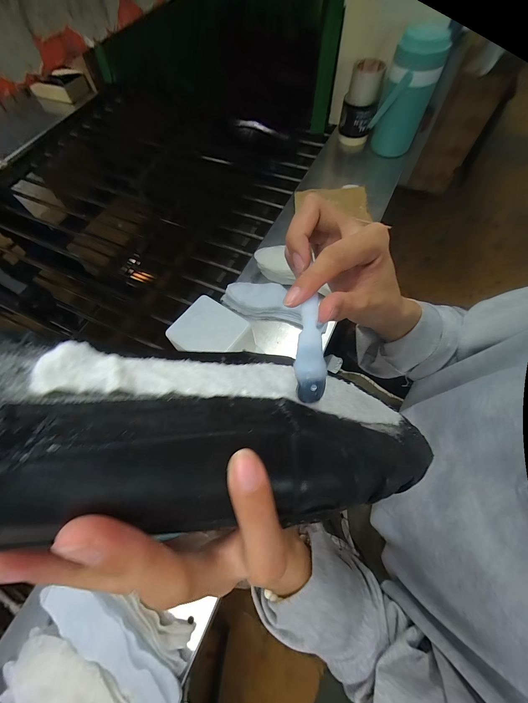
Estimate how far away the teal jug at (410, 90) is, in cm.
67.4
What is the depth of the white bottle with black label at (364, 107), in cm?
74.2
